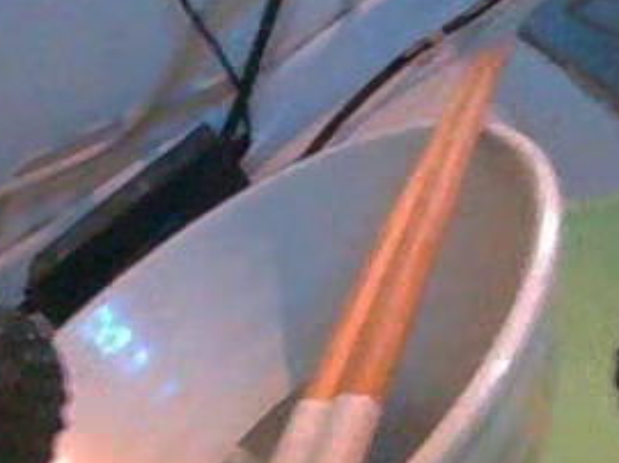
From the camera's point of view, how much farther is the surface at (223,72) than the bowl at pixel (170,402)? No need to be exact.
I'd say 27 centimeters.
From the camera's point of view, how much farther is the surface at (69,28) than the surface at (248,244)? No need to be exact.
I'd say 25 centimeters.
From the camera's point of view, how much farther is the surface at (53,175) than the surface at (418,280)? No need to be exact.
I'd say 37 centimeters.
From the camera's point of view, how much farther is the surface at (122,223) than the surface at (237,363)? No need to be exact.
I'd say 24 centimeters.
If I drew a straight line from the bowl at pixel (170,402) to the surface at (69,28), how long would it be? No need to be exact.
Roughly 30 centimeters.
